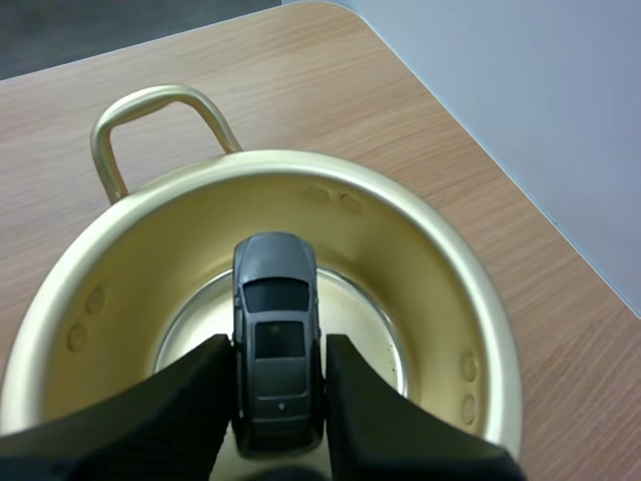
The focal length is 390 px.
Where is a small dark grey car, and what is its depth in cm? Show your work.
Location: (277, 346)
Edges: (278, 232), (278, 451)
Size in pixels = 451 − 232 = 219 px
Real size ≈ 6.3 cm
Depth = focal length × real size / size in pixels = 390 × 6.3 / 219 = 11.2 cm
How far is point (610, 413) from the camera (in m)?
0.19
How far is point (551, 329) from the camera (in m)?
0.21
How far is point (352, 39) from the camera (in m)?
0.31
